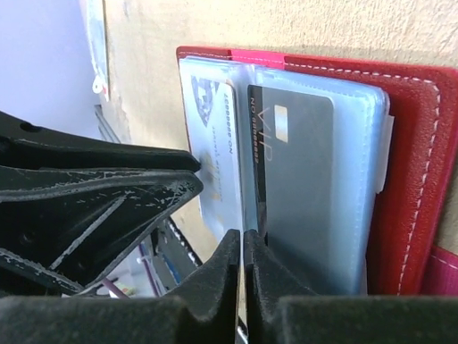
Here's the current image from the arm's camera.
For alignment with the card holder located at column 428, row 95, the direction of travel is right.
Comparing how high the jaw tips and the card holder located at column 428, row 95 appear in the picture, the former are lower.
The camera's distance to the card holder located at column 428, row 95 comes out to 0.071 m.
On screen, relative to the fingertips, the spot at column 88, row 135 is higher.
